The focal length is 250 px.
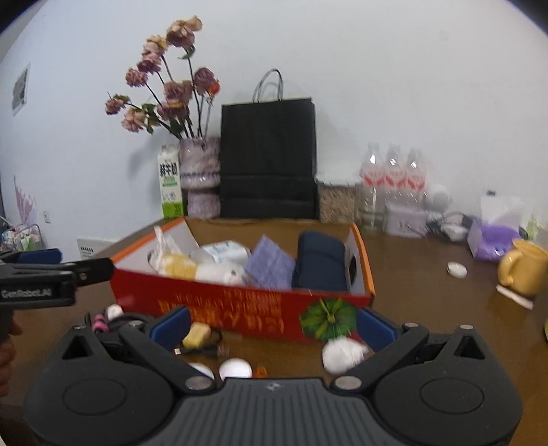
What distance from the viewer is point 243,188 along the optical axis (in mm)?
662

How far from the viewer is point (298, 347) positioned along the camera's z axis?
0.259m

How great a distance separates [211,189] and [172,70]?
483 millimetres

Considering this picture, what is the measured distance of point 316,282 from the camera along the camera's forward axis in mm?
295

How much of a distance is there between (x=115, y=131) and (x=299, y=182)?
804 mm

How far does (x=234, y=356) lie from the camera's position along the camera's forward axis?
0.811 ft

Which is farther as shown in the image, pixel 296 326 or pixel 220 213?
pixel 220 213

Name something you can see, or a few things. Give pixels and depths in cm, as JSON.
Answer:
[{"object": "table", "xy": [428, 295], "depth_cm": 33.3}, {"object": "purple packet", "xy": [271, 266], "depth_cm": 30.4}, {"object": "vase", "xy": [200, 178], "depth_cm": 67.3}, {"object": "black paper bag", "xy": [267, 161], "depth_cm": 62.2}, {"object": "milk carton", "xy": [170, 187], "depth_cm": 72.9}, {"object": "red box", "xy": [247, 309], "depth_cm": 25.4}]

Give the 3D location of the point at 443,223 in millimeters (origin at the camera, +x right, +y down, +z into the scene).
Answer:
(470, -68, 598)

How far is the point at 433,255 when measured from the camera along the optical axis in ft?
1.520

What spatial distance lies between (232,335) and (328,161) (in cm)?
57.2

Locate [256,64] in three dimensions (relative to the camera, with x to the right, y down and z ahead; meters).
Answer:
(-0.056, -0.549, 0.620)

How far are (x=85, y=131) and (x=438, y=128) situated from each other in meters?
1.394

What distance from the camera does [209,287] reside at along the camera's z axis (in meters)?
0.252

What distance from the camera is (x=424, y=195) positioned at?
1.979 feet

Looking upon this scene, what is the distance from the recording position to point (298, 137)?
57.8 centimetres

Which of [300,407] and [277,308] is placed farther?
[277,308]

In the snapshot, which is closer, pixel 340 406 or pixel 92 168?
pixel 340 406
